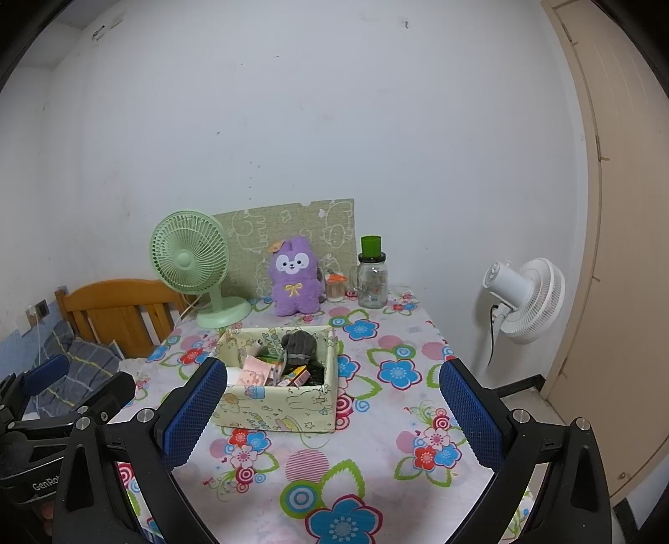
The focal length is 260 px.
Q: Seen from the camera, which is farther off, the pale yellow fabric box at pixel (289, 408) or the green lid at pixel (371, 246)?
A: Farther: the green lid
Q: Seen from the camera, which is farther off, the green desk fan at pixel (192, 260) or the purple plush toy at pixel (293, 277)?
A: Farther: the purple plush toy
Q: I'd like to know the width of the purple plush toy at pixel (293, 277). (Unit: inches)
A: About 5.0 inches.
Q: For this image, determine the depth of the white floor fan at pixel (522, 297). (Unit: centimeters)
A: The depth is 62.3 centimeters.
